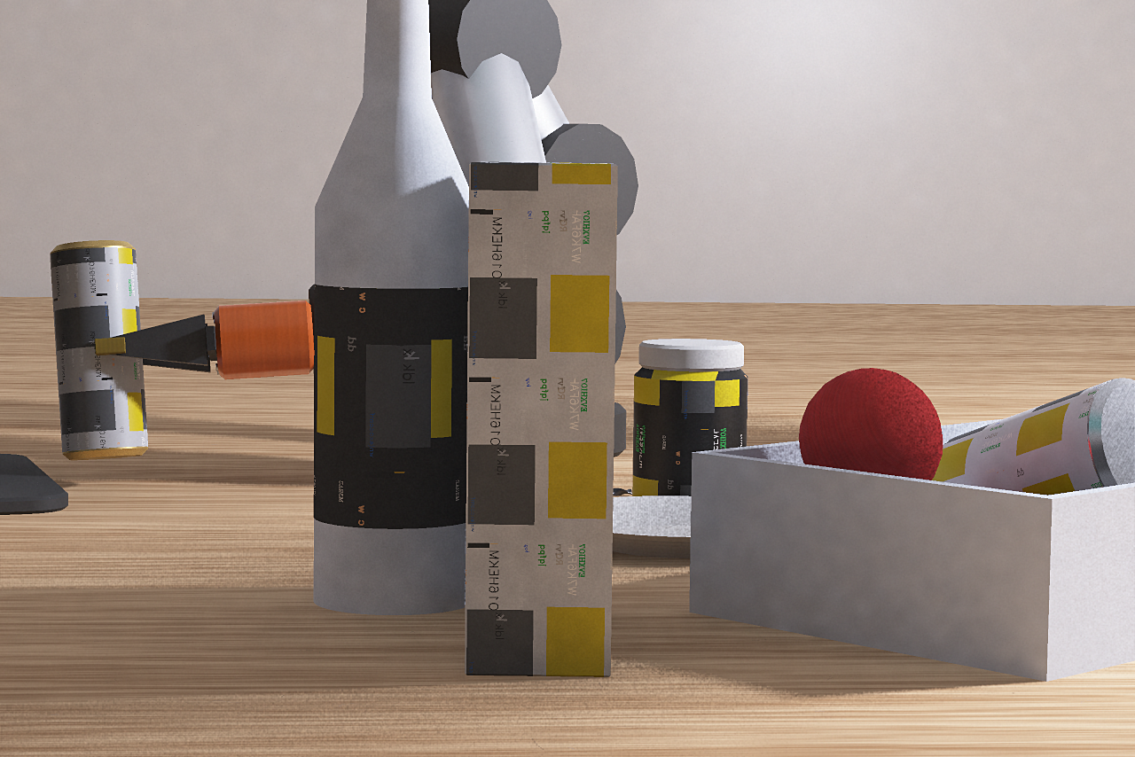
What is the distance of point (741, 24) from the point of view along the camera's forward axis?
11.843 ft

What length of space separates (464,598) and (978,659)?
0.827ft

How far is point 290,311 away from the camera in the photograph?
1519mm

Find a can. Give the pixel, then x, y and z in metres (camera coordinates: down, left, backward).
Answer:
(89,377), at (-0.001, 0.295, -1.517)

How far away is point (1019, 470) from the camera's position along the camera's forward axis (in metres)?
1.179

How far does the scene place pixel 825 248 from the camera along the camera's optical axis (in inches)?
143.66

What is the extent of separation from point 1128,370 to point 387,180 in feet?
5.091

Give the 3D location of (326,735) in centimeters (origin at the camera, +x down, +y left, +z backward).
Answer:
(13.0, 8.7, -89.4)

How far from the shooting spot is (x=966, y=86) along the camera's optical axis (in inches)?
143.42

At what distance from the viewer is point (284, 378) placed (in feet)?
7.621

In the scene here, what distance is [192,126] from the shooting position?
3.564 metres

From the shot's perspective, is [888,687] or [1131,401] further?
[1131,401]

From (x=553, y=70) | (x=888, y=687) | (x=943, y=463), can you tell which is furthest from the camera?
(x=553, y=70)

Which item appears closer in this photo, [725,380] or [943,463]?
[943,463]

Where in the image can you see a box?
[540,418]

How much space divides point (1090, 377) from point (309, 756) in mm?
1698

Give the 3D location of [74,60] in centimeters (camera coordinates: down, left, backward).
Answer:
(-45.7, 71.0, -354.3)

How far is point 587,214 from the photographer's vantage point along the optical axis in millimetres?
983

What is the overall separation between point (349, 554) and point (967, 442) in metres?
0.315
